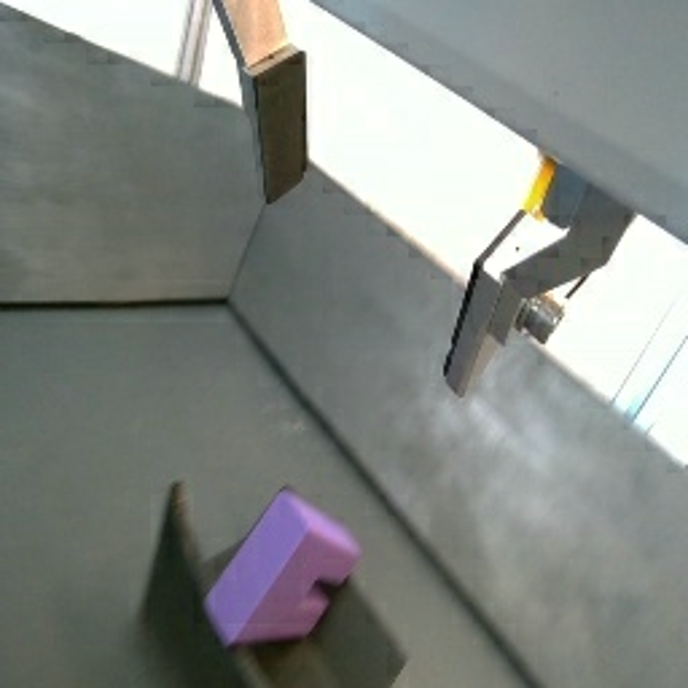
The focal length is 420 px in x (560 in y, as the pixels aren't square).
How far does the spot at pixel (288,554) lie from the point of view of this shot? Round it.

Somewhere near 19 centimeters.

I want the depth gap: how far behind the spot at pixel (511,288) is the spot at pixel (63,92)? Round it.

31 centimeters farther.

how far away is the spot at pixel (412,662) from the camera in this shot
Round it.

Roughly 30 centimeters from the viewpoint.

Depth-wise, how much farther is the spot at pixel (243,283) than the spot at pixel (485,385)? Round it.

About 12 centimeters.

Depth of the spot at pixel (286,592) from the viewer? Round it.

Its depth is about 21 centimeters.

